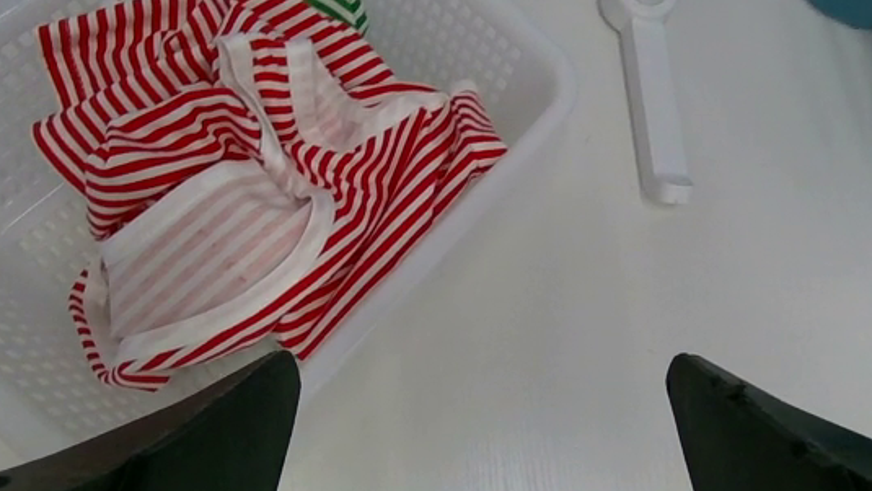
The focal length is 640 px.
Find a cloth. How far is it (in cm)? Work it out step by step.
Position in the image: (184, 82)
Endpoints: (88, 205), (488, 119)
Size in pixels = sqrt((488 - 88)^2 + (205 - 119)^2) = 409 px
Physical size: about 21.8 cm
Distance = focal length * physical size / size in pixels = 640 * 21.8 / 409 = 34.1 cm
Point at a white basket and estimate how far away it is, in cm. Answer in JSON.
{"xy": [440, 28], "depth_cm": 41.6}
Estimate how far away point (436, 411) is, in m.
0.417
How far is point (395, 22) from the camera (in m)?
0.432
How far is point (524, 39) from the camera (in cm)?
39.0
